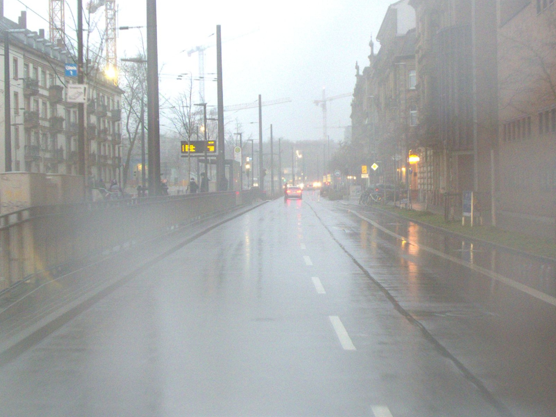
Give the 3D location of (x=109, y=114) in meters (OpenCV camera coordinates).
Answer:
(-2.77, -1.54, 19.70)

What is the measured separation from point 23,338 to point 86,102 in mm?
8521

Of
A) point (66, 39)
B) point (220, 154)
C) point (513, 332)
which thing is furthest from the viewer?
point (220, 154)

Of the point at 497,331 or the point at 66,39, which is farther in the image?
the point at 497,331

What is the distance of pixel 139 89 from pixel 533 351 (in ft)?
37.1

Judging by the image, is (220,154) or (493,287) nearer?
(493,287)

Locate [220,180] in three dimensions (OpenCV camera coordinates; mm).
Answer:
(-2591, -1262, 54400)

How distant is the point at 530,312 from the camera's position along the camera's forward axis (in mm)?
26371

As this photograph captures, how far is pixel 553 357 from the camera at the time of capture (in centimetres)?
2625

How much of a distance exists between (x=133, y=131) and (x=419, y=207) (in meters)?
48.6

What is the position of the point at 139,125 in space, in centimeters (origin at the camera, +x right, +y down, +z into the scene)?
(-230, -137, 1986)

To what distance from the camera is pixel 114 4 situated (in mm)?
19643

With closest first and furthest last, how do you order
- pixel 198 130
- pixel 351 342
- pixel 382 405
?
pixel 382 405 → pixel 351 342 → pixel 198 130

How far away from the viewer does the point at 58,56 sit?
19.5m

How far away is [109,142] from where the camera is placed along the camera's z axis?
1976 centimetres

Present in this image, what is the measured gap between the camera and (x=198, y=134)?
1867 inches

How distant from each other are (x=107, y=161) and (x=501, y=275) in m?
10.4

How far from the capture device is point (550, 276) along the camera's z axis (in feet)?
86.3

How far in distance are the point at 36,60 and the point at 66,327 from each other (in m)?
8.05

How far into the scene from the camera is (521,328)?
26237mm

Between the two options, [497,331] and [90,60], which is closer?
[90,60]

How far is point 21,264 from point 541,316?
15.3 m

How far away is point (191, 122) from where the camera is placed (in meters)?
47.5
